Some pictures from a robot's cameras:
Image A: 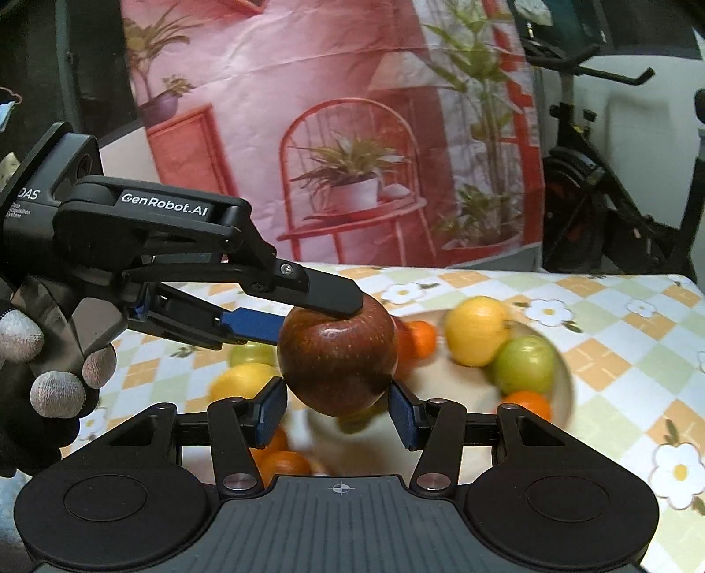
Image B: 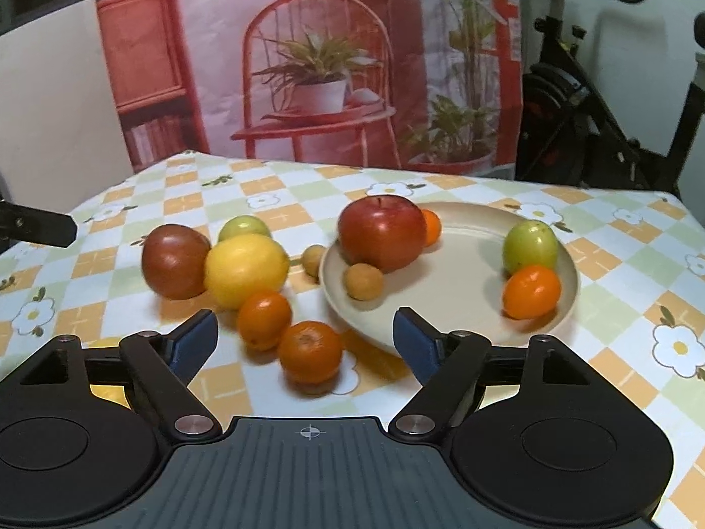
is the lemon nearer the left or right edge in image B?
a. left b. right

a

